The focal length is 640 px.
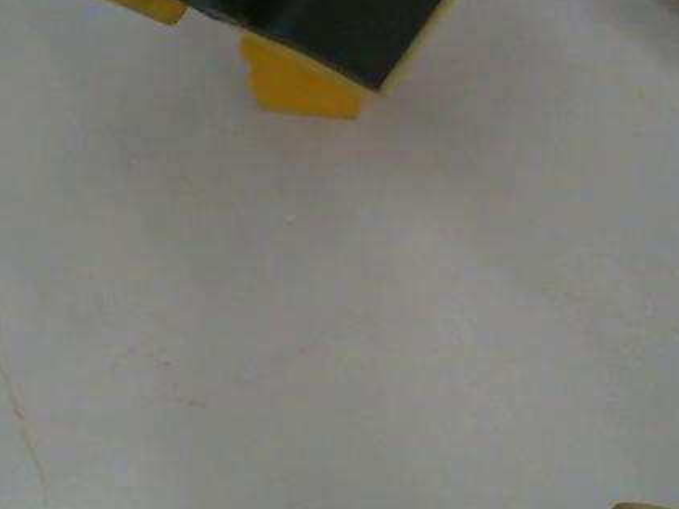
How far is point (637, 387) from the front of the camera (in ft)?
0.619

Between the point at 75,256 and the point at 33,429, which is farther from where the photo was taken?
the point at 75,256

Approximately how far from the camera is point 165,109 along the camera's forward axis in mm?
259

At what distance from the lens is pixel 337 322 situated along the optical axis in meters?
0.205

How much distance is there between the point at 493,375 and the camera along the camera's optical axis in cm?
19.2

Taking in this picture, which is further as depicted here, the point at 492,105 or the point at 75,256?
the point at 492,105

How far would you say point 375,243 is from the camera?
8.63 inches

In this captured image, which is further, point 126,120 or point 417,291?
point 126,120

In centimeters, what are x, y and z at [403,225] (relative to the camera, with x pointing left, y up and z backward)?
(-2.1, 1.0, -22.2)

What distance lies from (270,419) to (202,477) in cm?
2.6

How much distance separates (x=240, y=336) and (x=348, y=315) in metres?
0.036

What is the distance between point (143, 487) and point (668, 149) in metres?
0.207

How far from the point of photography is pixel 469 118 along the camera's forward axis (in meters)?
0.245

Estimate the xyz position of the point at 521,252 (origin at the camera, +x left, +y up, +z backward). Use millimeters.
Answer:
(-59, 0, -214)

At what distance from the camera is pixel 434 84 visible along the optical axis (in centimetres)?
25.5

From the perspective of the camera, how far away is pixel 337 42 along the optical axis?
5.00 inches

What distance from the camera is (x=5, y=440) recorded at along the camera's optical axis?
189mm

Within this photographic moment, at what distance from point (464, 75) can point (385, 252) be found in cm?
8.5

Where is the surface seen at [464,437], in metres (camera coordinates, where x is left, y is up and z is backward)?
(-0.036, -0.053, -0.183)

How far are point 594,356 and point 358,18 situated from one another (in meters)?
0.124

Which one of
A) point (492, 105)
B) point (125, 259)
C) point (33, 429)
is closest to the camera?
point (33, 429)

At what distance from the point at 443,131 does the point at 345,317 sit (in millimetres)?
83

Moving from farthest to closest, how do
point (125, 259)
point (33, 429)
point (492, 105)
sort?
point (492, 105), point (125, 259), point (33, 429)
